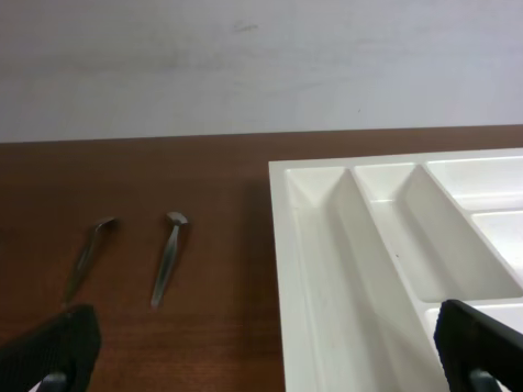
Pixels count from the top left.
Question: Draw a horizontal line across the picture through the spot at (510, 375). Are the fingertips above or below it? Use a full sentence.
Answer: The fingertips appear above the spot at (510, 375) in the picture.

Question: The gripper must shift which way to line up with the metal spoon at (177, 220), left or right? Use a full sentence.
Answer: To grasp the metal spoon at (177, 220), the jaws have to slide left.

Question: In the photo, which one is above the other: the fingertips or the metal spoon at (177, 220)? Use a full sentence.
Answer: In the photo, the metal spoon at (177, 220) is above the fingertips.

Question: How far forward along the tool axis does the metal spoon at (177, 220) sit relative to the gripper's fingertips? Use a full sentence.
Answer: Looking down the gripper's axis, the fingertips are behind the metal spoon at (177, 220) by 28.8cm.

